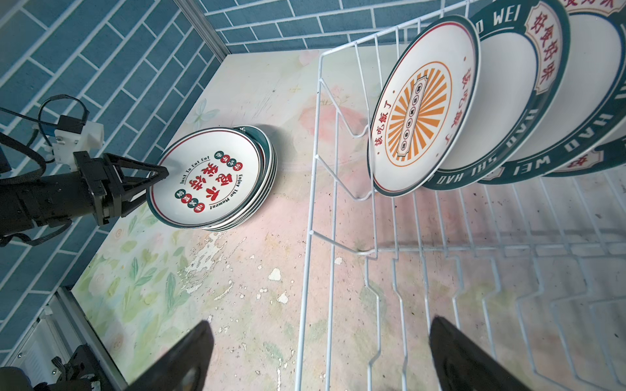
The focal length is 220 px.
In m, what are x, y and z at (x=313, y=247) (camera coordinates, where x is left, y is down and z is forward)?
(0.006, 0.060, 0.330)

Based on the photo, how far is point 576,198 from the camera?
23.7 cm

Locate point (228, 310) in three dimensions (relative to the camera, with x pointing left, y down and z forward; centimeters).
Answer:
(14.0, 15.3, 34.2)

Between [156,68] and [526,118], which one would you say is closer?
[526,118]

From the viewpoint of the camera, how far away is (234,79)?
1.974ft

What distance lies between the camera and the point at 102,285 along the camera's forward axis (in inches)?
18.50

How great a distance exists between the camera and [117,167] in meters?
0.307

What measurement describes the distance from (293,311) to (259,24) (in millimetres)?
647

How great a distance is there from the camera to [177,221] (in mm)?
360

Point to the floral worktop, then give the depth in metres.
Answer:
(237, 287), 0.351 metres

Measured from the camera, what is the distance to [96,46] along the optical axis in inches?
19.15

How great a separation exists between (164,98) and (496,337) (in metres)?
0.831

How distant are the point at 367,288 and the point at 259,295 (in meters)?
0.163

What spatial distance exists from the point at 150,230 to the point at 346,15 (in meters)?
0.603

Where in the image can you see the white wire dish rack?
(313, 202)

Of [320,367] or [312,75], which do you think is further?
[312,75]

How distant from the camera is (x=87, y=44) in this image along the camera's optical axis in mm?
474

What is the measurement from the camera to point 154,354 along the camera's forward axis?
35.9 cm

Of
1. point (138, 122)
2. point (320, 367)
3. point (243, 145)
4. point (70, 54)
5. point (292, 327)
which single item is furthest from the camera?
point (138, 122)
